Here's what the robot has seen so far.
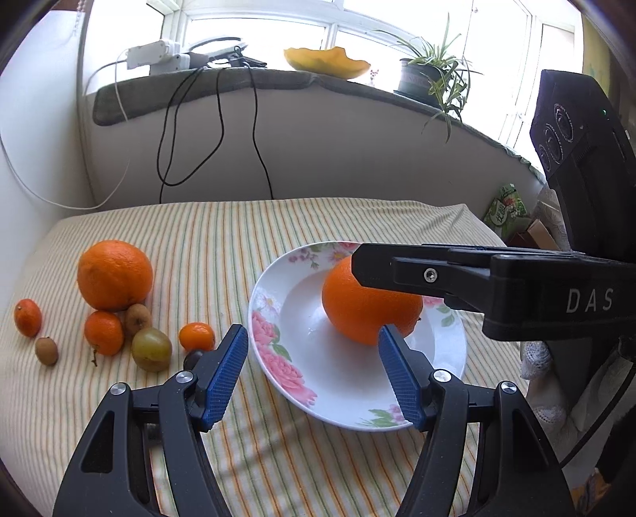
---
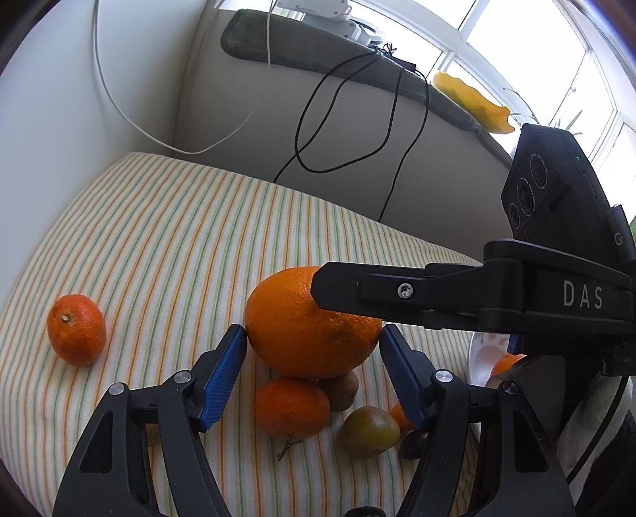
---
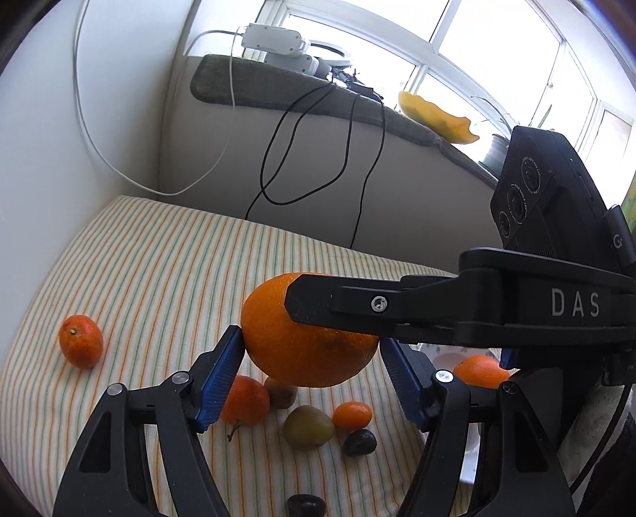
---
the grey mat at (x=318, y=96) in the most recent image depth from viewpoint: 0.306 metres
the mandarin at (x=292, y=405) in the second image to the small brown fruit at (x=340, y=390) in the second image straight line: 0.034 metres
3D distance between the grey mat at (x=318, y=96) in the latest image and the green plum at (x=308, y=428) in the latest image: 0.398 metres
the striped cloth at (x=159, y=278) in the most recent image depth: 0.191 metres
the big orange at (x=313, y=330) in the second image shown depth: 0.096 metres
